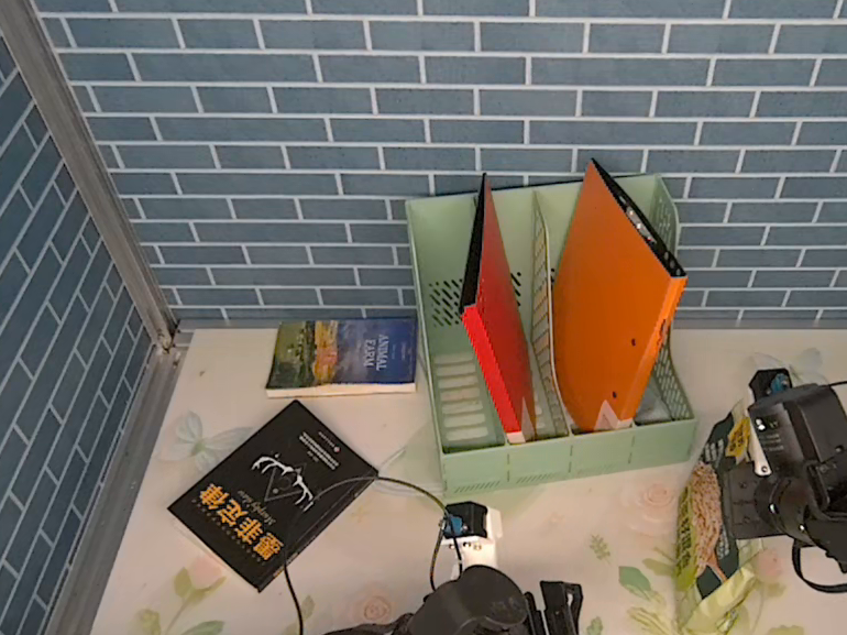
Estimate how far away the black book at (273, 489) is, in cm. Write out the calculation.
True size ≈ 20.6 cm
Edges: (213, 549), (333, 429)
Apparent size = √((333 - 213)² + (549 - 429)²) = 170 px
Focal length ≈ 810 px
Distance from the camera = focal length × true size / apparent size = 810 × 20.6 / 170 = 98.2 cm
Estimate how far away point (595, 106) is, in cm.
98.8
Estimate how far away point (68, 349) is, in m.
1.02
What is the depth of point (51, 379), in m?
0.98
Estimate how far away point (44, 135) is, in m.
0.97
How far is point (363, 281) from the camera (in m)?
1.21
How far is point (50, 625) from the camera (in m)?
0.97
